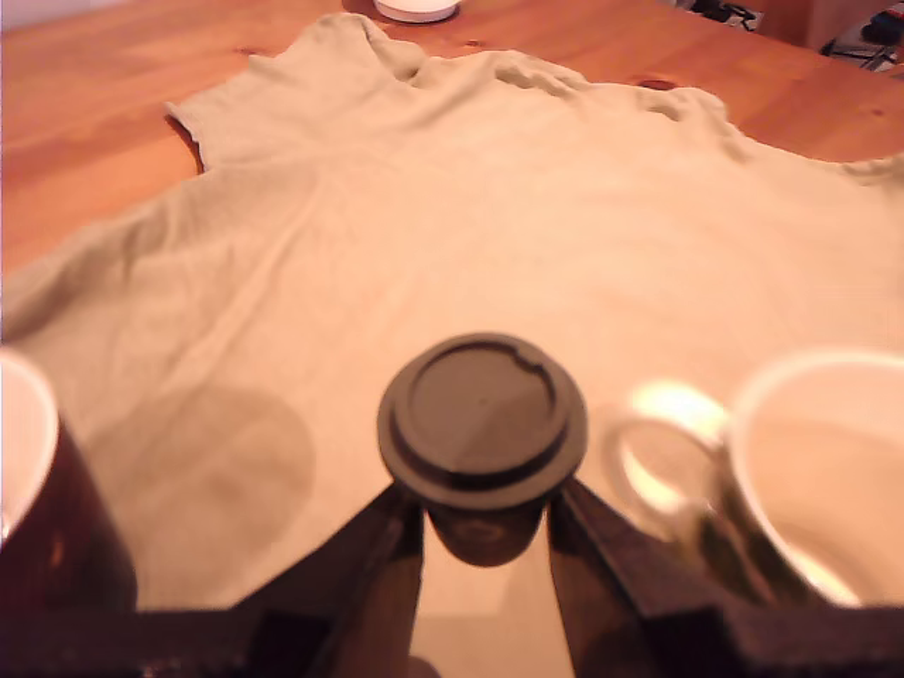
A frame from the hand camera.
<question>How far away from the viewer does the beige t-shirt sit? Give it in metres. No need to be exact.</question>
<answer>0.26 m</answer>
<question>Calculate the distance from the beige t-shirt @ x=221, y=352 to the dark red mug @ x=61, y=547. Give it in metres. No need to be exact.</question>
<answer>0.12 m</answer>
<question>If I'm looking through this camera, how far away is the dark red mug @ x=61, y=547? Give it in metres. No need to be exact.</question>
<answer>0.15 m</answer>
